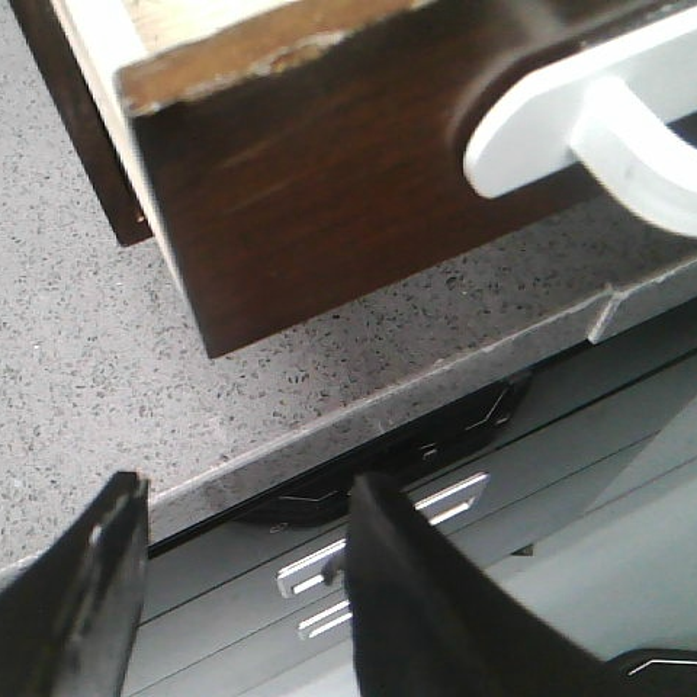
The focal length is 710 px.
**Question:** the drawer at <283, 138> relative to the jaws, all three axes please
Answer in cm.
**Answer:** right 0.6 centimetres, up 6.0 centimetres, forward 1.2 centimetres

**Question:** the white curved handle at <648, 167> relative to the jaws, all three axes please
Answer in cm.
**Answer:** right 6.2 centimetres, up 5.5 centimetres, forward 1.4 centimetres

